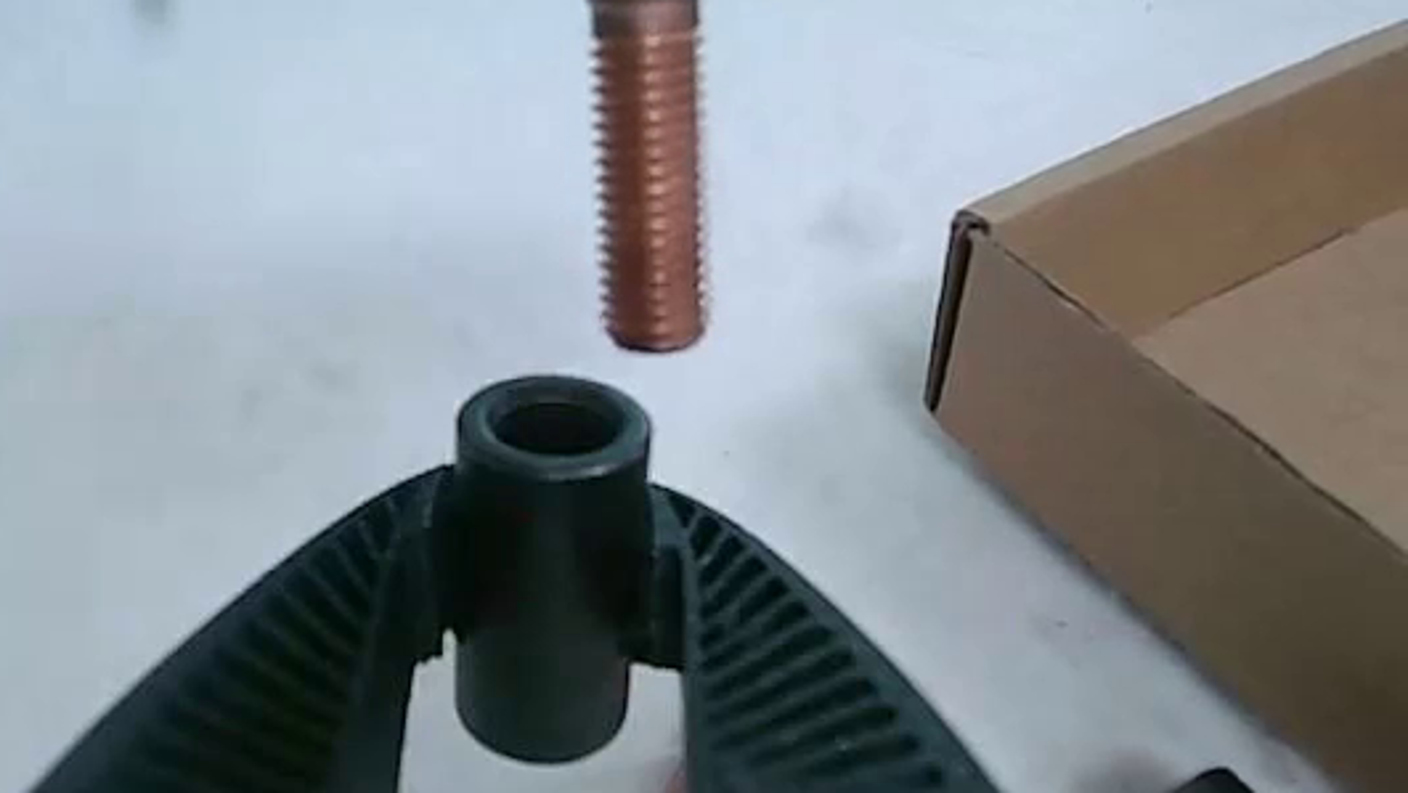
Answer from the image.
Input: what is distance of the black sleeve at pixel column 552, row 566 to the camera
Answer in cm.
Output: 11.8 cm.
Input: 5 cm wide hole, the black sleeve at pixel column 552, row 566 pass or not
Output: Yes.
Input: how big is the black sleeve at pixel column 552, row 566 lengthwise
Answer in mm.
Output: 41 mm.
